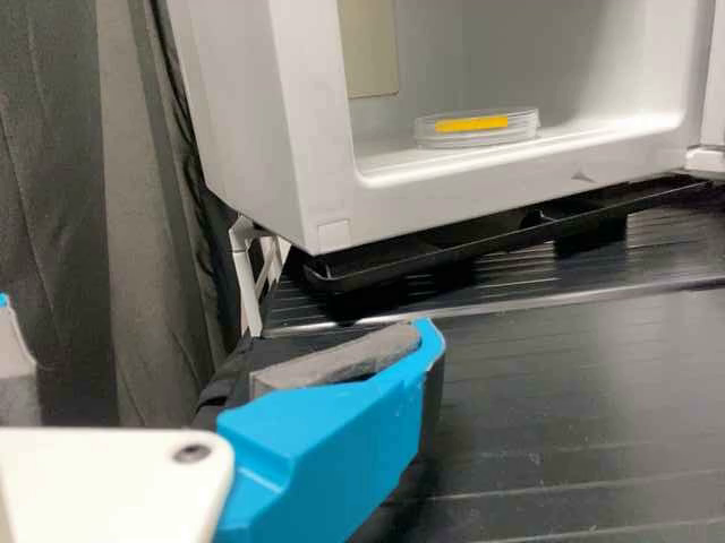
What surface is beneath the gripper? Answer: A black, ridged surface
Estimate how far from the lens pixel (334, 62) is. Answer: roughly 25.2 cm
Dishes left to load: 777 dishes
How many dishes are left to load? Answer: There are 777 dishes left to load.
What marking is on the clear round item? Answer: A yellow-orange strip
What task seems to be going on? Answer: Placing or retrieving a clear dish
